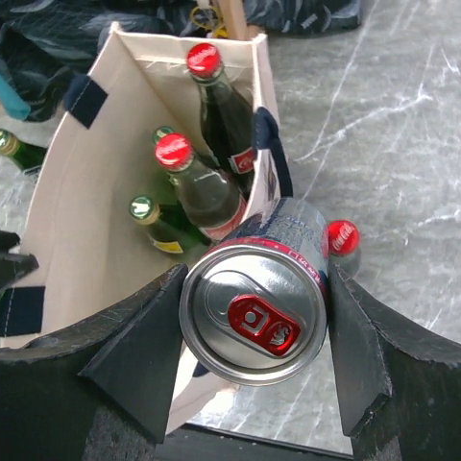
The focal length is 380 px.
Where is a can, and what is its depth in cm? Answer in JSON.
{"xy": [253, 306], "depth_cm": 12.7}
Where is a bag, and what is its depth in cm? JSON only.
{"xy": [94, 254], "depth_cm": 37.7}
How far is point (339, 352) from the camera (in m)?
0.115
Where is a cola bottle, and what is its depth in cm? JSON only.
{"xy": [214, 204], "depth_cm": 34.5}
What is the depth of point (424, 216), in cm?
52.8
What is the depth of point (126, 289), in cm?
44.6
